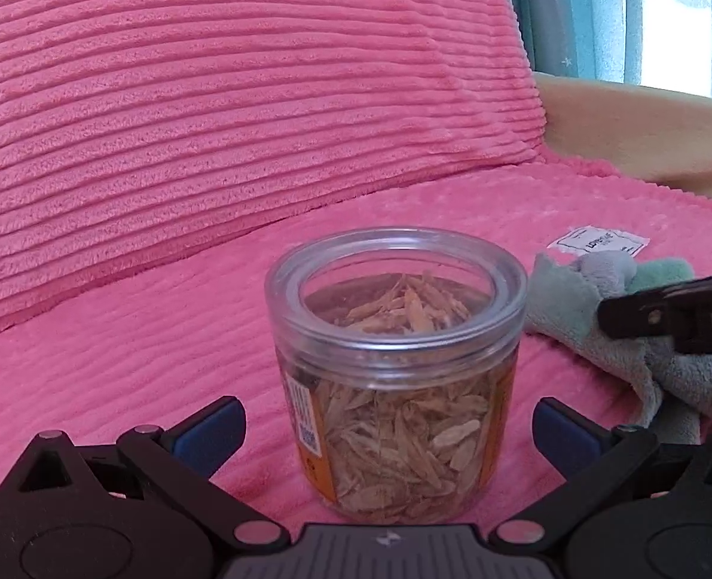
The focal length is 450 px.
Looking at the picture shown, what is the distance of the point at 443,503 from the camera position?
160 millimetres

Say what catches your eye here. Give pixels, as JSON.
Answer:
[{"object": "clear jar", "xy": [397, 380]}, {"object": "pink blanket", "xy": [91, 362]}]

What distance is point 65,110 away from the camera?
0.352 metres

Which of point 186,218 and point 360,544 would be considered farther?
point 186,218

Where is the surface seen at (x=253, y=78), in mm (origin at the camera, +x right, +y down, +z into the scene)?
(-119, -238, 461)

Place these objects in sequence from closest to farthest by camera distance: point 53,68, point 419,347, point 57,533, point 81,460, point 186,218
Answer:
1. point 57,533
2. point 81,460
3. point 419,347
4. point 53,68
5. point 186,218

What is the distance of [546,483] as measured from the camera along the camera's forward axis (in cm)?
17.8

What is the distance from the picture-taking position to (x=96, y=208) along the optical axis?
397mm

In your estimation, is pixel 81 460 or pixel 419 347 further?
pixel 419 347

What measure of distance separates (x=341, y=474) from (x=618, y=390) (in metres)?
0.173

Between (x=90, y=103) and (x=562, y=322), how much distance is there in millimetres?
456

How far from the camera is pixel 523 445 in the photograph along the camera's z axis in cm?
20.3

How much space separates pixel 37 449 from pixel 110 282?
40.1 cm

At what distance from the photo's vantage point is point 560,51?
923 mm

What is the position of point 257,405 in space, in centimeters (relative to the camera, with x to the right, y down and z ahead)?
(-5.9, 6.8, 25.7)

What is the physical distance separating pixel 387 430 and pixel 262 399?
138 mm

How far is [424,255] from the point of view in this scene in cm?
18.3

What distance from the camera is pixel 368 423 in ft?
0.464
